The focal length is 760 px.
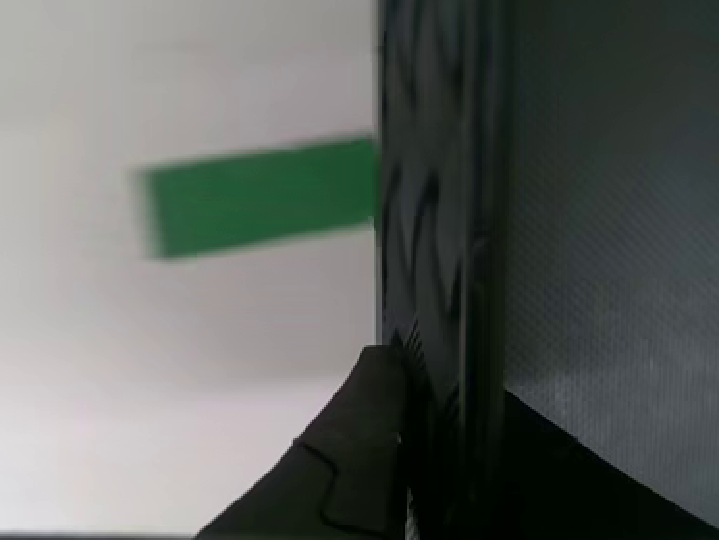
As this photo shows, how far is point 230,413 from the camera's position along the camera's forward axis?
22.0 centimetres

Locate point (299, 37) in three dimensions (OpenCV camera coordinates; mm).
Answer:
(-17, -66, 213)

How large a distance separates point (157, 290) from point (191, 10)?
0.079 meters

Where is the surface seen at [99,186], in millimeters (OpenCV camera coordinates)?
(-73, -24, 211)

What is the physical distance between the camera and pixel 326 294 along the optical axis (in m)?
0.221

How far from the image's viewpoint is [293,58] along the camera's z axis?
0.698 feet

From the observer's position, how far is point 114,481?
0.217 metres

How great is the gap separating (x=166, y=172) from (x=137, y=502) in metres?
0.096

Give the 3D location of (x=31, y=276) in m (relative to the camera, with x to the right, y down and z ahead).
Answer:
(-0.092, 0.002, 0.209)

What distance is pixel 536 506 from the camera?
0.206 feet

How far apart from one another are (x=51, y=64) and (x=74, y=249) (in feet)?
0.169

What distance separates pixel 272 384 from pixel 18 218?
85 millimetres

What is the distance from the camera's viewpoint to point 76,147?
0.683ft

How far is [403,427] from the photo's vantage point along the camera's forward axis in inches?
3.12

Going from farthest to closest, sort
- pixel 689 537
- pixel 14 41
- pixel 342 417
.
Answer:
1. pixel 14 41
2. pixel 342 417
3. pixel 689 537

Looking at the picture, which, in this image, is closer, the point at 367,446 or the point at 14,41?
the point at 367,446

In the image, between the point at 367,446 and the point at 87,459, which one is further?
the point at 87,459

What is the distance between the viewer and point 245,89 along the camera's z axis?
0.214 meters

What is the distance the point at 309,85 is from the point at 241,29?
0.97 inches

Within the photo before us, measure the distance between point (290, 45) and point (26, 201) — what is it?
0.086 meters

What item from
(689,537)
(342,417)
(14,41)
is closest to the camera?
(689,537)

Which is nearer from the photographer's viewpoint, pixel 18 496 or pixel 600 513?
pixel 600 513

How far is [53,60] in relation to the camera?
0.204 m
